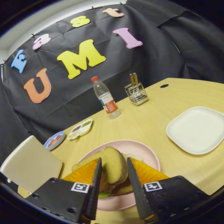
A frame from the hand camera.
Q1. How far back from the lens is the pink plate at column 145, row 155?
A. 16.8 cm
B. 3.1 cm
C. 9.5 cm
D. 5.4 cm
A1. A

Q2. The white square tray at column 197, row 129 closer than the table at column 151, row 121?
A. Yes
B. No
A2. A

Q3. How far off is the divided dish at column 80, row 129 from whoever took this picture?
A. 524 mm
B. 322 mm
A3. A

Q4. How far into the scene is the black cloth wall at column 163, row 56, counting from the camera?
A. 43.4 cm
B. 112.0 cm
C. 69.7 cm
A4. C

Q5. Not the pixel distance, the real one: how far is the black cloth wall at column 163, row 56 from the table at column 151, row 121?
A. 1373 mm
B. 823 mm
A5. B

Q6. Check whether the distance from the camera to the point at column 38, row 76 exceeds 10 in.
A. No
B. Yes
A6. B

